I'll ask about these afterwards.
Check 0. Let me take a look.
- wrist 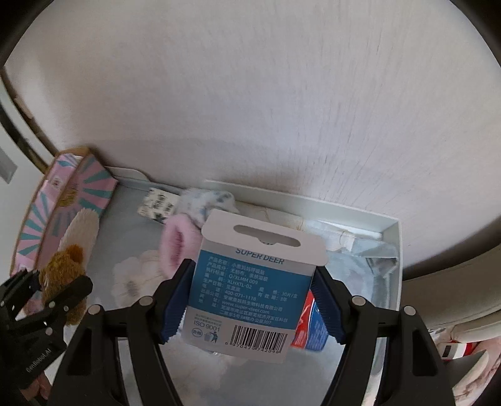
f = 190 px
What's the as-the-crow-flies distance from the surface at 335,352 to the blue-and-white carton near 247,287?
0.213 m
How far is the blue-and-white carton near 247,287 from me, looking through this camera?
0.094 m
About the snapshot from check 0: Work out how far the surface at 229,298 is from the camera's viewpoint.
0.092 m
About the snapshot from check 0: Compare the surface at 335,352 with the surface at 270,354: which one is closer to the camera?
the surface at 270,354
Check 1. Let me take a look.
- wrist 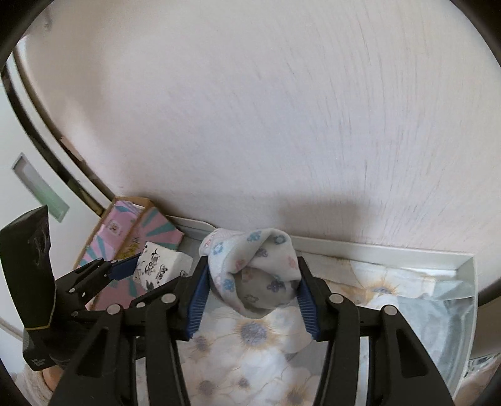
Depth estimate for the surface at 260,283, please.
0.095 m
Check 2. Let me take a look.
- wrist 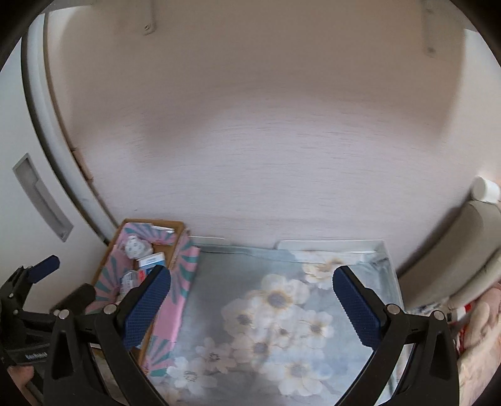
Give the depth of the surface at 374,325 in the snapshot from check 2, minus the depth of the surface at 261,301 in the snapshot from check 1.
-0.040 m
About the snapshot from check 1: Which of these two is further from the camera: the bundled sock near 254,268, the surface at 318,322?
the bundled sock near 254,268
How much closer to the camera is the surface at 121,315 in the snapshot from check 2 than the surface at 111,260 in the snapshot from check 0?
0.239 m
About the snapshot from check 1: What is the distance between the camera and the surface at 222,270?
0.089 m
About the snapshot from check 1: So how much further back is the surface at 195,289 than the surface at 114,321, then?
0.029 m
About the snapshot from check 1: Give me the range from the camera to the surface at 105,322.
0.049 m
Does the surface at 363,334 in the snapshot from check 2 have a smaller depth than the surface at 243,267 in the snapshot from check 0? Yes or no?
yes
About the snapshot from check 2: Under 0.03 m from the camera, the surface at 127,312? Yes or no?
no
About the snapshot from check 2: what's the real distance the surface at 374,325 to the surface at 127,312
0.100 m
